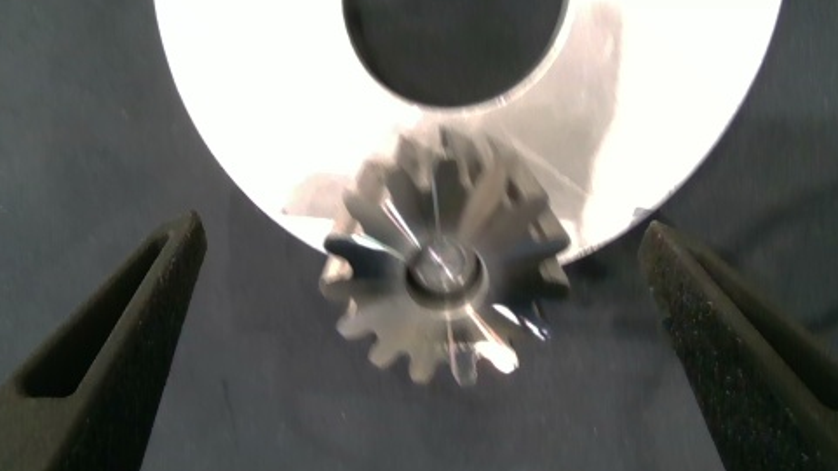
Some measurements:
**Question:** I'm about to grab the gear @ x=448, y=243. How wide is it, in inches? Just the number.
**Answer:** 1.5

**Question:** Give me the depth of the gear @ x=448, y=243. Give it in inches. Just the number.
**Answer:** 4.1

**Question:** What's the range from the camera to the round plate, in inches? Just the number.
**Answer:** 5.3

